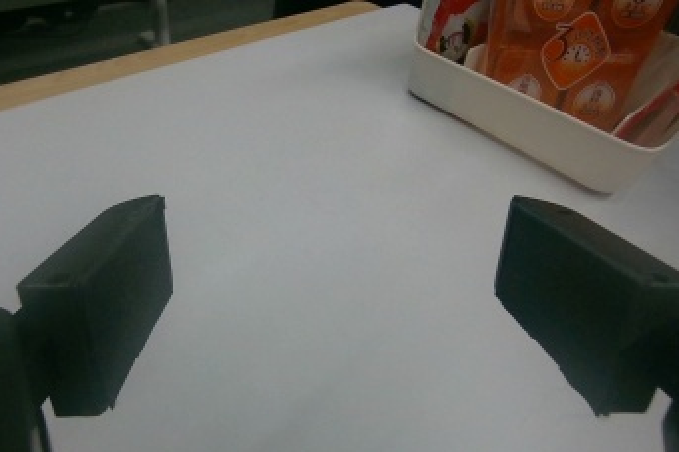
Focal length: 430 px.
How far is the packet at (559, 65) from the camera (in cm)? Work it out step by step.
Real size ≈ 12.9 cm
Endpoints: (486, 65), (640, 65)
Apparent size = 640 − 486 = 154 px
Depth = focal length × real size / apparent size = 430 × 12.9 / 154 = 36.0 cm
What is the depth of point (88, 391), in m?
0.068
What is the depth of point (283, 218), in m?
0.291
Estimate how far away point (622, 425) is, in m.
0.221
